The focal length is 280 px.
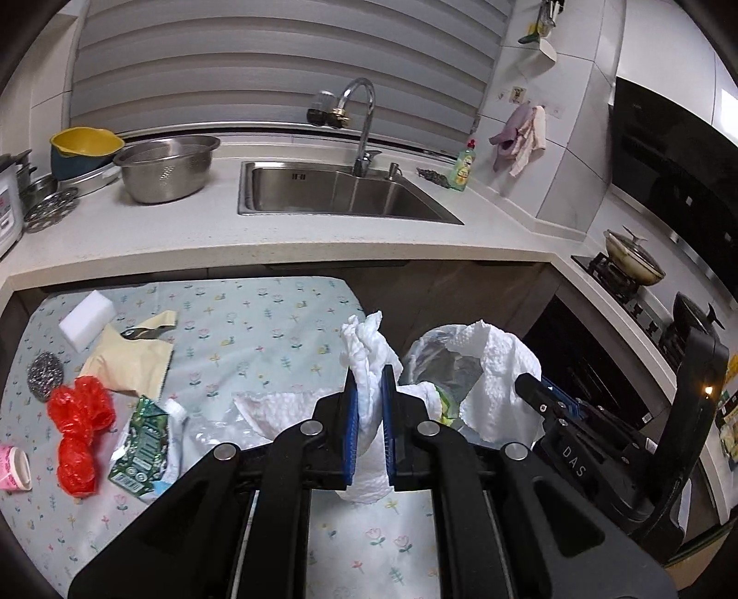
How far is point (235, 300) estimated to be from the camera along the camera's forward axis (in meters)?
0.41

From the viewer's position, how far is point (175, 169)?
44.0 cm

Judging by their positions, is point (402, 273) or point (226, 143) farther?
point (226, 143)

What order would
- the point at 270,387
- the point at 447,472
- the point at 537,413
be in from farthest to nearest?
the point at 270,387, the point at 537,413, the point at 447,472

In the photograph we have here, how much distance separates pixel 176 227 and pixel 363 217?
385mm

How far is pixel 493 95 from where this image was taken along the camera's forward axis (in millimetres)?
925

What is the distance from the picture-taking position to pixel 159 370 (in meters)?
0.27

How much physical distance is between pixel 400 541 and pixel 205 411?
0.841ft

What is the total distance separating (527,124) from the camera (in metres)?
0.78

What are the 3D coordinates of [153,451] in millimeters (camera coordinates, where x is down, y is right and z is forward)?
(155, -220, 194)

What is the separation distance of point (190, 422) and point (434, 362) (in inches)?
16.28

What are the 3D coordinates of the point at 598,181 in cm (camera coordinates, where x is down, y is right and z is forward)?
(-53.5, 104.0, 89.6)

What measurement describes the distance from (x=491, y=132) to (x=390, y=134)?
0.45 m

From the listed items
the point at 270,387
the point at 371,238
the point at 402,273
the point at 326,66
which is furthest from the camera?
the point at 326,66

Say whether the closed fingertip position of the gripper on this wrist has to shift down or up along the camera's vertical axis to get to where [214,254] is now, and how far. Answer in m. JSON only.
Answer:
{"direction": "up", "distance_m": 0.108}

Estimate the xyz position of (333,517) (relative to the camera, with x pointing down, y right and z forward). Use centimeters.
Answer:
(21.5, -3.6, 21.8)

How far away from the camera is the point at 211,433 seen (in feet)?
0.82

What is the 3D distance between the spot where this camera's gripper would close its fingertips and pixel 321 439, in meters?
0.06

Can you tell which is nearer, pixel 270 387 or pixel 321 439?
pixel 321 439

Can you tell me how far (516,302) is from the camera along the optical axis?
3.185 ft

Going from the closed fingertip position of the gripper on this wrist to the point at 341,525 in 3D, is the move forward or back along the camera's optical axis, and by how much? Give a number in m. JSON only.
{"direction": "forward", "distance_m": 0.082}

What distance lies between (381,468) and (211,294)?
38.7 cm

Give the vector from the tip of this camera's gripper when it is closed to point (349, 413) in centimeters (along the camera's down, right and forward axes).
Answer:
(0.4, -0.7, -4.0)

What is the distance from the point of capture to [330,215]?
0.57 metres

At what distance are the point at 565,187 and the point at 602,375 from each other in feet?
2.29

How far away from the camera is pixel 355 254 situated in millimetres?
523

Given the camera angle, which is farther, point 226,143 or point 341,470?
point 226,143
